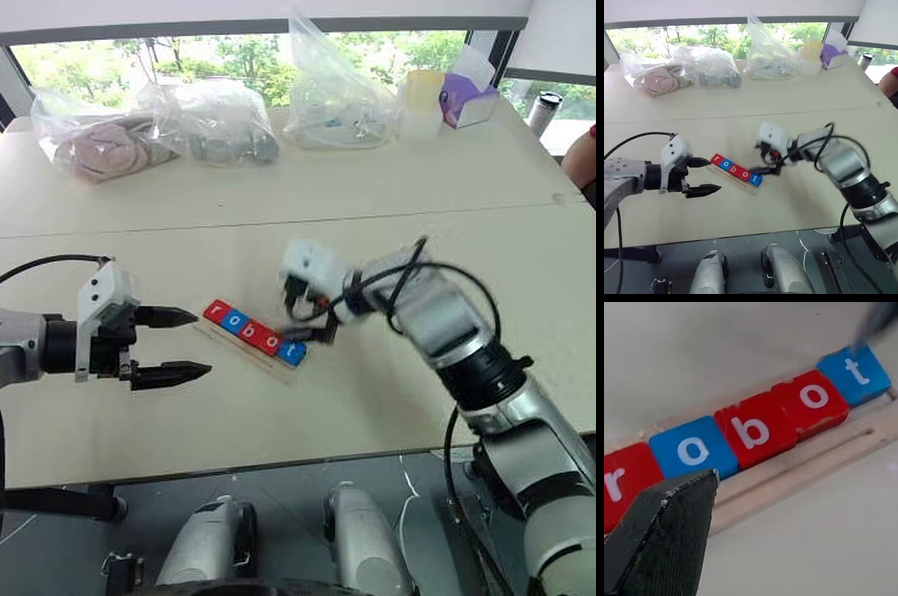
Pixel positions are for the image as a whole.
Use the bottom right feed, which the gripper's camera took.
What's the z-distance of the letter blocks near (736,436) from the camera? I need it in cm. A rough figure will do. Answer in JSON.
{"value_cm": 18}
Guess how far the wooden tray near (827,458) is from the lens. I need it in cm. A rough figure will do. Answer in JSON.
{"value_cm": 19}
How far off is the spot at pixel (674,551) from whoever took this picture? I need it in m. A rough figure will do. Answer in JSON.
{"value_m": 0.08}
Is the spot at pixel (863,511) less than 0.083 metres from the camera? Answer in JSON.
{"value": false}
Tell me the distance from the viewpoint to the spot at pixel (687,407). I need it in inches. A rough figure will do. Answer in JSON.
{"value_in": 8}
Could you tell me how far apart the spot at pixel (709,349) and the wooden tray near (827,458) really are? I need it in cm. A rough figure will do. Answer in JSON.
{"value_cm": 9}
